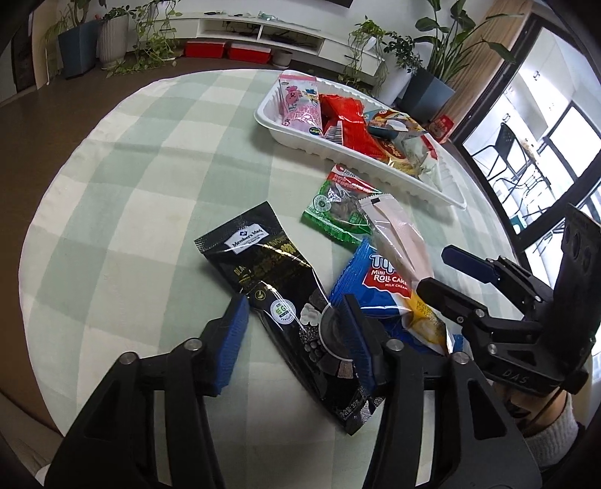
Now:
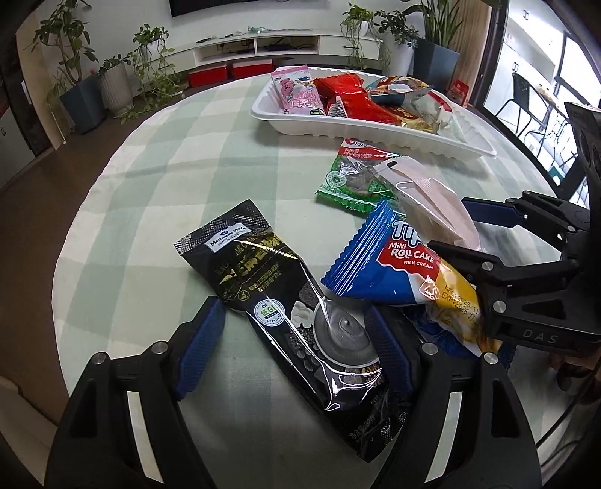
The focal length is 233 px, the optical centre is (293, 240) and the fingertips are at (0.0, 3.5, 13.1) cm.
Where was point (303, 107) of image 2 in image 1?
[304, 121]
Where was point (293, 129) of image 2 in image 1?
[290, 142]
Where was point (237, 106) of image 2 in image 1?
[238, 99]
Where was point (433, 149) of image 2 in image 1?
[410, 190]
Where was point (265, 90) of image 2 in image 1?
[270, 93]
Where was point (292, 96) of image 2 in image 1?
[296, 106]
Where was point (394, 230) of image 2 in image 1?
[373, 261]
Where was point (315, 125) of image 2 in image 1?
[312, 145]
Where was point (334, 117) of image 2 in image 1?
[331, 142]
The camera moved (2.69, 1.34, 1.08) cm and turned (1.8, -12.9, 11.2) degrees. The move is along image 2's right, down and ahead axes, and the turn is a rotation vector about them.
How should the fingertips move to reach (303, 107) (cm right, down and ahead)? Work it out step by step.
In image 1: (304, 121)
Lens distortion: too large to triangulate
Depth ≈ 20.9 cm
Right of the camera ≈ 1.0 cm
Down from the camera ≈ -13.5 cm
Offset = (right, down, depth) - fingertips = (1.0, -13.5, 20.9) - (0.0, 3.5, 13.1) = (1.0, -17.0, 7.8) cm
Is that point where the fingertips would close? no
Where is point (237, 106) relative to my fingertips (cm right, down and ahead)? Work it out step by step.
In image 1: (238, 99)
Lens distortion: too large to triangulate
Depth ≈ 25.9 cm
Right of the camera ≈ -7.2 cm
Down from the camera ≈ -17.2 cm
Offset = (right, down, depth) - fingertips = (-7.2, -17.2, 25.9) - (0.0, 3.5, 13.1) = (-7.2, -20.7, 12.8) cm
Is that point where the fingertips would close? no
